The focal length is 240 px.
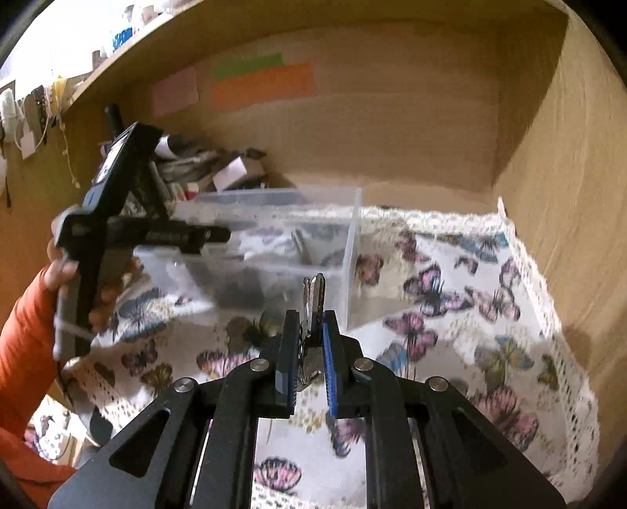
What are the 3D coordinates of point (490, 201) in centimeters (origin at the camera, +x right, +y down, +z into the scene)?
(32.6, -10.5, 33.4)

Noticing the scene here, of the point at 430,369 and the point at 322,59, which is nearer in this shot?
the point at 430,369

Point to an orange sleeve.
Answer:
[23,345]

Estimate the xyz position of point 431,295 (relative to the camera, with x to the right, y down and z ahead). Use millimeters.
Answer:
(134, 39, 236)

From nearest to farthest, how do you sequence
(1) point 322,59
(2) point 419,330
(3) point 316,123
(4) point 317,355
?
(4) point 317,355, (2) point 419,330, (1) point 322,59, (3) point 316,123

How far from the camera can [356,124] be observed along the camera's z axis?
348 mm

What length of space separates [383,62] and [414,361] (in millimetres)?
402

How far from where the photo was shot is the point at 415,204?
0.402 metres

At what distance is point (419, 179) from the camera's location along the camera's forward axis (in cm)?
37.3

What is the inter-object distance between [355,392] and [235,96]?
18.78 inches

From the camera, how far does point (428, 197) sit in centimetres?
38.6

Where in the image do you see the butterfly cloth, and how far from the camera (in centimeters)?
[450,313], 21.2 centimeters

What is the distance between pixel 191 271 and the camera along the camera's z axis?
230mm

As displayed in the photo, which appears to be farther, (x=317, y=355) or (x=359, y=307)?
(x=359, y=307)

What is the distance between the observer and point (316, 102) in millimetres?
341

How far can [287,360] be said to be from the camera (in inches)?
3.14

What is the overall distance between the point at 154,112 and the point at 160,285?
431 mm

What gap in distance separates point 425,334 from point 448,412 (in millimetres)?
169

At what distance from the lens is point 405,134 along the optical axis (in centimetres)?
33.3
